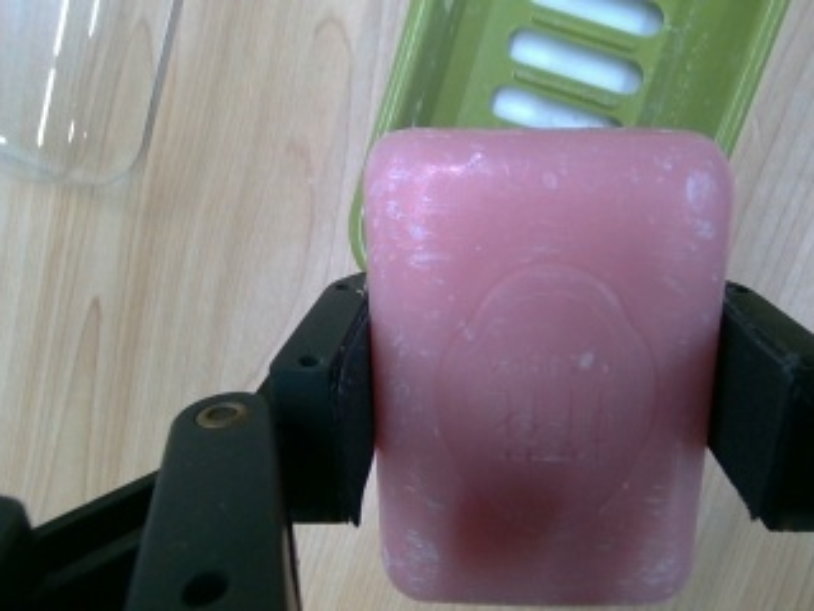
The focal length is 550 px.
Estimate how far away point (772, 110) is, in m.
0.175
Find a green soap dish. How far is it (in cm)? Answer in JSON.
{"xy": [599, 77], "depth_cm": 16.9}
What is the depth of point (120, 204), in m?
0.196
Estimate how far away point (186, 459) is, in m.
0.061
